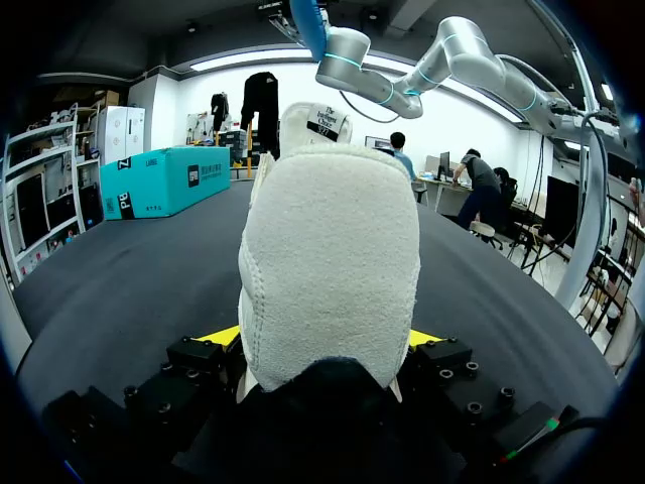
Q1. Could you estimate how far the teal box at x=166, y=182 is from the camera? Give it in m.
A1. 0.36 metres

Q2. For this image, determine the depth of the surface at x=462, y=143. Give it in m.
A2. 2.91 metres

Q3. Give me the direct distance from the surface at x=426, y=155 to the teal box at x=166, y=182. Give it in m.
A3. 3.71 metres

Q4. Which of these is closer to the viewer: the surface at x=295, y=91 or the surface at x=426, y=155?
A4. the surface at x=295, y=91

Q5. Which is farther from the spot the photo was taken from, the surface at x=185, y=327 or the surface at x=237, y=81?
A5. the surface at x=237, y=81

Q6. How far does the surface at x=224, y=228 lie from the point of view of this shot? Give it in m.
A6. 0.34 metres

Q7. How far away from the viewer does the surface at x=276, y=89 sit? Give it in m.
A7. 1.83 metres

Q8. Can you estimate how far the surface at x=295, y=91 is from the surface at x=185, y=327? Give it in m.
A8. 3.50 metres

